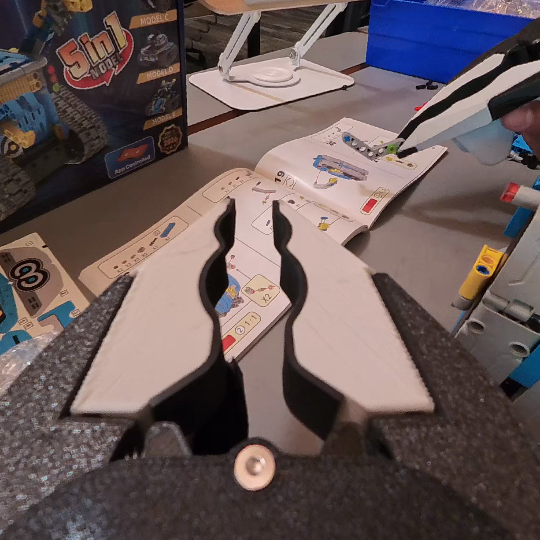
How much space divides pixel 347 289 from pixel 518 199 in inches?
3.79

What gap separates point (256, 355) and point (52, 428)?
15.3cm

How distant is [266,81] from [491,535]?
1.826 feet

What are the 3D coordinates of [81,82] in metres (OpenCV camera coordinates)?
(-0.141, -0.140, 0.248)

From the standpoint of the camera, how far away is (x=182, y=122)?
34.8 cm

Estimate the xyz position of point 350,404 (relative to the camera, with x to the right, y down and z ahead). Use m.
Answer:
(0.015, 0.024, 0.068)

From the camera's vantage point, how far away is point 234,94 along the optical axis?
0.480 meters

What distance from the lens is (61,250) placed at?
0.260 meters

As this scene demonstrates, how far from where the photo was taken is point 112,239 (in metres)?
0.271

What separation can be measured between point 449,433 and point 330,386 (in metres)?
0.021

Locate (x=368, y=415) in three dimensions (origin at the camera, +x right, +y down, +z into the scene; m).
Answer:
(0.017, 0.025, 0.066)

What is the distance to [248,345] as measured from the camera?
0.211 meters

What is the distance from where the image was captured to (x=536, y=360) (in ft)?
0.481

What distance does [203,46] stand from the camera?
9.573 ft

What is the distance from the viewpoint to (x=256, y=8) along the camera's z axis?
1.179 ft

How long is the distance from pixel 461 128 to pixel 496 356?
0.167m

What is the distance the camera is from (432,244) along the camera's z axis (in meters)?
0.283
